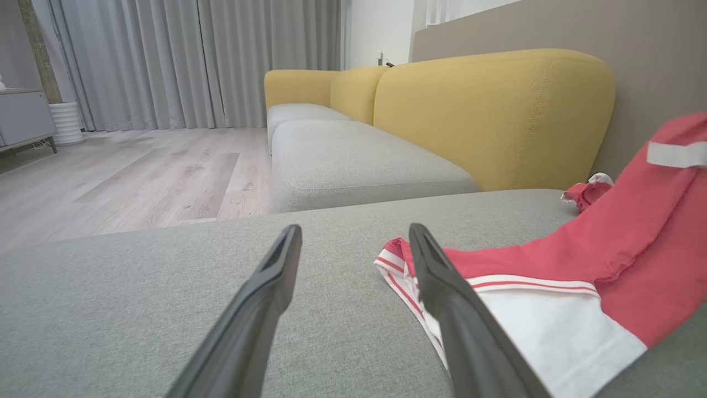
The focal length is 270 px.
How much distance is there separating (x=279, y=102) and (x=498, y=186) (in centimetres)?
243.3

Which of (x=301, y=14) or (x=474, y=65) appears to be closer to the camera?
(x=474, y=65)

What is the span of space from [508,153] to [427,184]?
0.241 meters

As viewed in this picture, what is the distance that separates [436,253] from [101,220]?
148.1cm

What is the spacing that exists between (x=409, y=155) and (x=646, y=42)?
2.107 ft

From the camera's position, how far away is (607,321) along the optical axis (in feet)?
0.701

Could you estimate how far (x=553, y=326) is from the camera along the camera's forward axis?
208mm

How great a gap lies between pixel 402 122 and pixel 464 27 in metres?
0.525

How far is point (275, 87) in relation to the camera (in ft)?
8.543

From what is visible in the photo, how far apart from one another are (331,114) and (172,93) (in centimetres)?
213.7

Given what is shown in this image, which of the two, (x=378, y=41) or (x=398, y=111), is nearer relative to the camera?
(x=398, y=111)

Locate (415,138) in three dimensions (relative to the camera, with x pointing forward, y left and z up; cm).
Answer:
(115.4, -26.5, 31.4)

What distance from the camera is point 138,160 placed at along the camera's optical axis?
186.7 centimetres

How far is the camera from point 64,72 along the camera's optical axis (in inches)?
95.39

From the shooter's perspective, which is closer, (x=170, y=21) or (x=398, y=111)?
(x=398, y=111)

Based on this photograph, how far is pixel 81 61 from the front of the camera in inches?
97.61

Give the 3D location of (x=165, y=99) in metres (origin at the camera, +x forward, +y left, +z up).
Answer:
(2.865, 2.049, 1.220)

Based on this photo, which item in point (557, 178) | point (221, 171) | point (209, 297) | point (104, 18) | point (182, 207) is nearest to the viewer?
point (209, 297)

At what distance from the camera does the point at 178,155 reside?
6.619 ft

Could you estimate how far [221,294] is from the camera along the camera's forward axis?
242 mm

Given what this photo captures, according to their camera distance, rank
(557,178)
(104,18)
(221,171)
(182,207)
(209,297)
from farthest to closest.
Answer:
(104,18) → (221,171) → (182,207) → (557,178) → (209,297)

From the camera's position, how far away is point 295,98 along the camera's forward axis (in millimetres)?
2613

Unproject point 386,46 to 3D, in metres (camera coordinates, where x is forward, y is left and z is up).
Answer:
(2.008, -0.250, 1.245)
